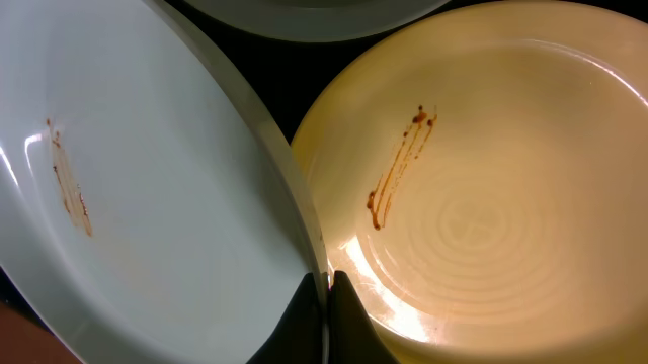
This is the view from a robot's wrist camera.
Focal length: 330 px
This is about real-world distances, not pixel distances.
Point (x=53, y=260) is how far from point (x=144, y=40)?

approximately 12.3 centimeters

Looking at this photo, is point (x=294, y=314) farther from the camera than point (x=617, y=310)? Yes or no?

no

what depth is point (x=589, y=194) at

approximately 13.9 centimeters

